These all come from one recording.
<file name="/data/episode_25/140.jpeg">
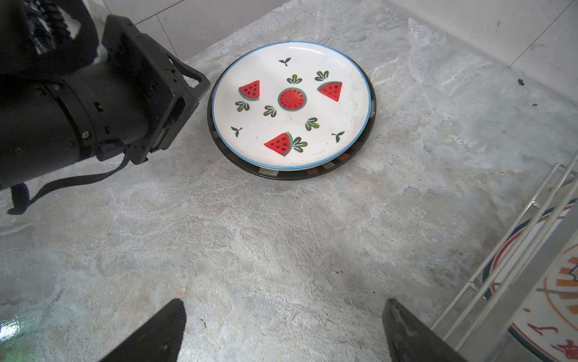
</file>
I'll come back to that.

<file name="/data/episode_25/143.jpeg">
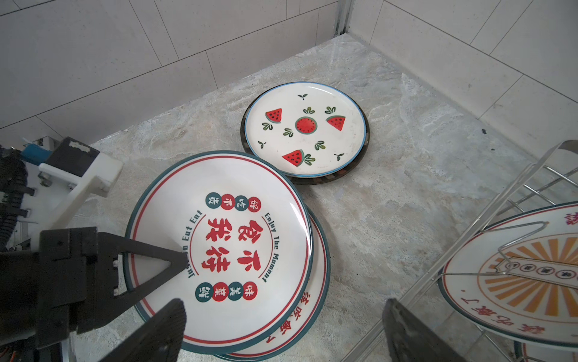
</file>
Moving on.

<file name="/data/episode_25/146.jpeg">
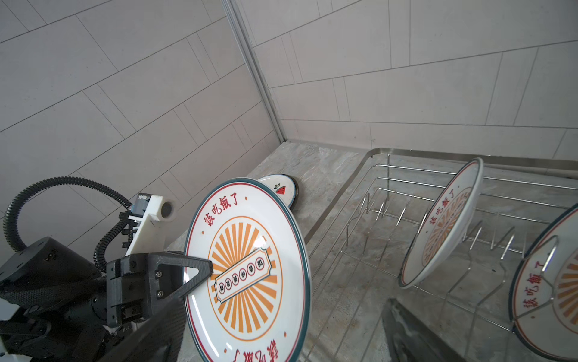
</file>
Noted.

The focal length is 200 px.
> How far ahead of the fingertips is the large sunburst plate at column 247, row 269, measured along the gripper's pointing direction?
3.3 inches in the pointing direction.
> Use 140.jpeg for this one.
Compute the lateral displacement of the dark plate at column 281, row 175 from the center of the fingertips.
Roughly 0.3 inches right for the dark plate at column 281, row 175.
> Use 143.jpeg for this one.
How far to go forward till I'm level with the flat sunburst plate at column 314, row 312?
3.3 inches forward.
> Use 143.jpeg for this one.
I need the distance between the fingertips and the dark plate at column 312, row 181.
Something like 9.0 inches.
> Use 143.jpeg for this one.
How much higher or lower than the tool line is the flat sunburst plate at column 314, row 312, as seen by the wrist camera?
Target offset 4.8 inches down.
